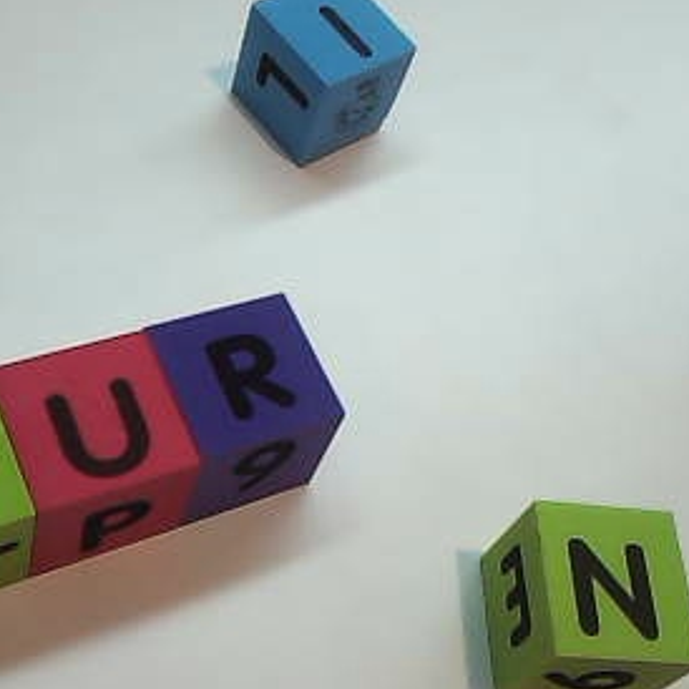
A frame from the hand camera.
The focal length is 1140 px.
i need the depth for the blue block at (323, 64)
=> 18.0 inches
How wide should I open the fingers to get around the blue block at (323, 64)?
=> 2.7 inches
